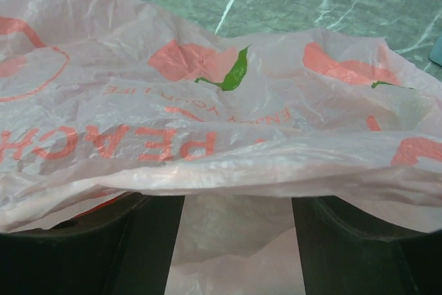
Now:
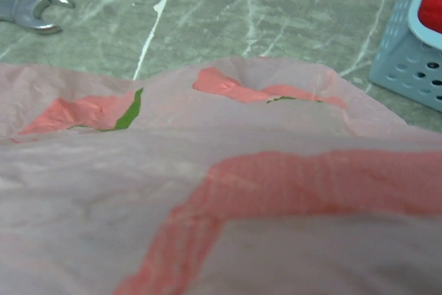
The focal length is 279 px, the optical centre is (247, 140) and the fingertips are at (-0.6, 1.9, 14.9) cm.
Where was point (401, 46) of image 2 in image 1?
out of view
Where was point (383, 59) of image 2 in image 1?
out of view
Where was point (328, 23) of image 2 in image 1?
[396, 4]
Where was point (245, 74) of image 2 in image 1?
[327, 46]
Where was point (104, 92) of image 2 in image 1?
[204, 43]
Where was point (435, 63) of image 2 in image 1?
out of view
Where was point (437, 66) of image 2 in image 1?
out of view
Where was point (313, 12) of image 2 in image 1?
out of view
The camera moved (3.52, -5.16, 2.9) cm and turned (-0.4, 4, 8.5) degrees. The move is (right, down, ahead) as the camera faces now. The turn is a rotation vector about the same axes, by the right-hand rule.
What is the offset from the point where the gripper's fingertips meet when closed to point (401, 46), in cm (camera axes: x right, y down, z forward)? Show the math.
Same point in image 1: out of view, so can't triangulate
Depth ≈ 20.0 cm
Right of the camera ≈ 11.2 cm
Down from the camera ≈ -6.8 cm
From the fingertips = (right, down, depth) - fingertips = (11.2, -6.8, 20.0) - (-0.6, 1.9, 14.9) = (11.8, -8.7, 5.1) cm
Between the fingers? no
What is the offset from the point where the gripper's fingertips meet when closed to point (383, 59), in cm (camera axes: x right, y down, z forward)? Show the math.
Same point in image 1: out of view, so can't triangulate
Depth ≈ 22.6 cm
Right of the camera = (x - centre x) × depth / focal length = (383 - 247) × 22.6 / 279 = 11.0 cm
Down from the camera = (y - centre y) × depth / focal length = (59 - 140) × 22.6 / 279 = -6.6 cm
From the fingertips = (right, down, depth) - fingertips = (11.0, -6.6, 22.6) - (-0.6, 1.9, 14.9) = (11.6, -8.5, 7.7) cm
Between the fingers? no
